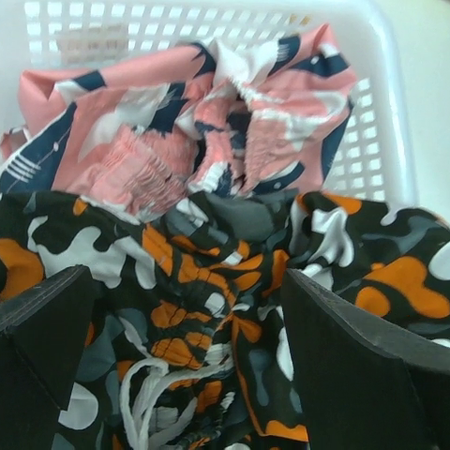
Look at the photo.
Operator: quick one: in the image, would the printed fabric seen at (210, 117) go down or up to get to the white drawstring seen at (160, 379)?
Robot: Down
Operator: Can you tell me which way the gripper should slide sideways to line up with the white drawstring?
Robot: Left
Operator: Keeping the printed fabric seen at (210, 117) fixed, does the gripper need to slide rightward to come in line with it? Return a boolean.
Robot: True
